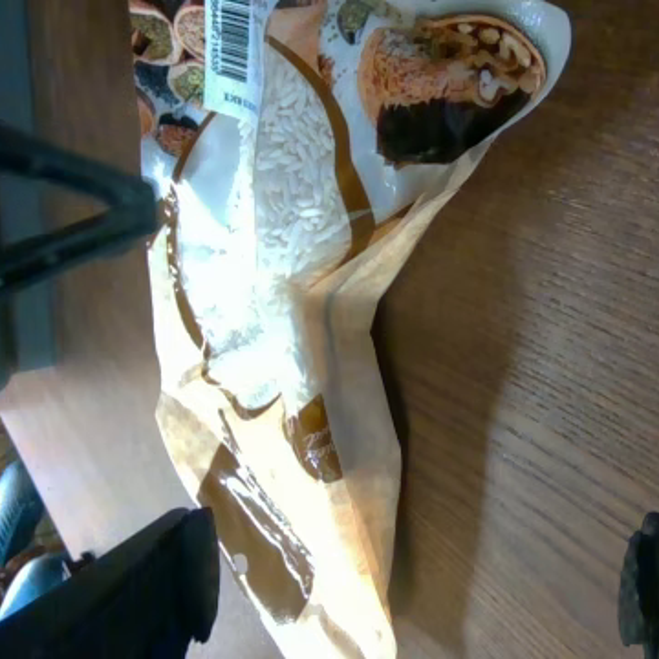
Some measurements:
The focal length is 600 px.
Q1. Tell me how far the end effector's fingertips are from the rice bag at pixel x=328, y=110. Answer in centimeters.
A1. ~9.0 centimeters

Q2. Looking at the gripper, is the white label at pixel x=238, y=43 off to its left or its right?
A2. left

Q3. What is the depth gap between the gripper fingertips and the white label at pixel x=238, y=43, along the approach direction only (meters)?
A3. ~0.112 meters

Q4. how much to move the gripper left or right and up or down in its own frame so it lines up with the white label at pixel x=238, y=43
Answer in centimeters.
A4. left by 4.9 centimeters and up by 7.5 centimeters

